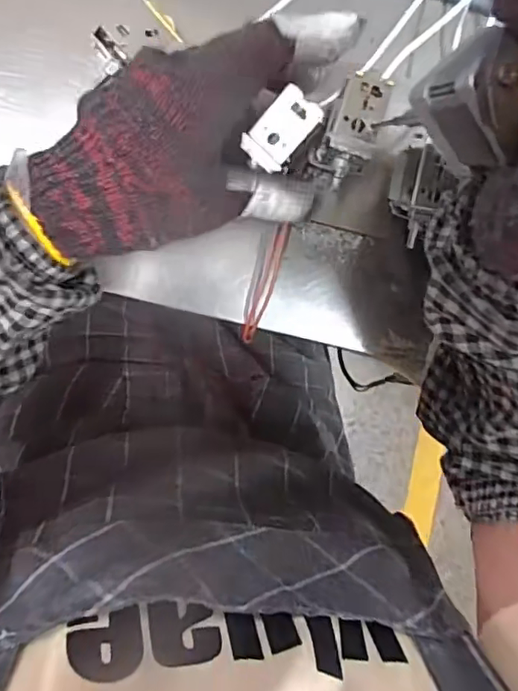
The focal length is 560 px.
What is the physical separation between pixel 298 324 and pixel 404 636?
0.172 metres

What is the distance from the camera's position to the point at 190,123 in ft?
0.766

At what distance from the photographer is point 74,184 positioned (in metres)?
0.236

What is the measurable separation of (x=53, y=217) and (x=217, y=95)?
89 mm

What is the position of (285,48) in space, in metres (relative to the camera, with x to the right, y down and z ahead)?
(0.011, -0.129, 0.230)

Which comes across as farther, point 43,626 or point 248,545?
point 248,545

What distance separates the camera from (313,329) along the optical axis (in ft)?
1.170

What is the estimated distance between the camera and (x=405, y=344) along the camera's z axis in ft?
1.185

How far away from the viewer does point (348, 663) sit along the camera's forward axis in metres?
0.252

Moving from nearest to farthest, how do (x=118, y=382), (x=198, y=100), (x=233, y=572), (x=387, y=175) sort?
1. (x=198, y=100)
2. (x=233, y=572)
3. (x=387, y=175)
4. (x=118, y=382)

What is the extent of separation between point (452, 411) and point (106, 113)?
0.242 metres

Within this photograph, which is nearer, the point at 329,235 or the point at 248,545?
the point at 248,545

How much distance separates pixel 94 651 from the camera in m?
0.232

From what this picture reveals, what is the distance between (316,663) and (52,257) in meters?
0.204

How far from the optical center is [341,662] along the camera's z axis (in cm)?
25.2

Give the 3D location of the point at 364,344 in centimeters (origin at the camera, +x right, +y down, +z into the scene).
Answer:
(6.7, -0.2, 36.2)

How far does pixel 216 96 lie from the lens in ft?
0.760

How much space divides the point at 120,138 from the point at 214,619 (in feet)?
0.697

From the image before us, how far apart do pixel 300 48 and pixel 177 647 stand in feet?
0.849

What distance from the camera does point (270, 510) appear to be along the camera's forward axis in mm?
330

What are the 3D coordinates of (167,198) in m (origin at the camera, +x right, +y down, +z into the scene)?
(-0.042, -0.067, 0.247)

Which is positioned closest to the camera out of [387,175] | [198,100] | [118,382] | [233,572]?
[198,100]
